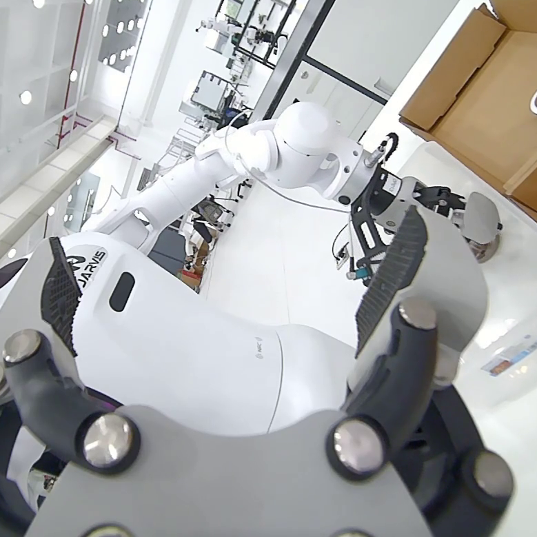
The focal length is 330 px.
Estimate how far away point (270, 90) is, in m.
1.15
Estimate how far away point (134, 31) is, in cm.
631.9
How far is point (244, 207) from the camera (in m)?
5.38
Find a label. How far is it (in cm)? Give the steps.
Pixel: (518, 351)
Opposite edges: (487, 372), (536, 338)
Size in pixels = √((536 - 487)² + (372 - 338)²) = 60 px
True size ≈ 6.4 cm
Depth = focal length · true size / size in pixels = 330 · 6.4 / 60 = 35.2 cm
